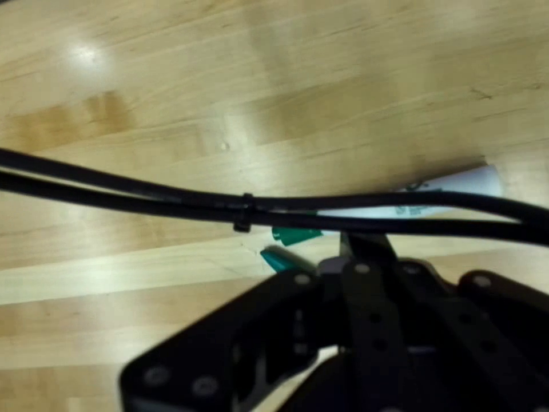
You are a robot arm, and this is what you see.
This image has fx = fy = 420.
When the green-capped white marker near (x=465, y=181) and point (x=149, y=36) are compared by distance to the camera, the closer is the green-capped white marker near (x=465, y=181).
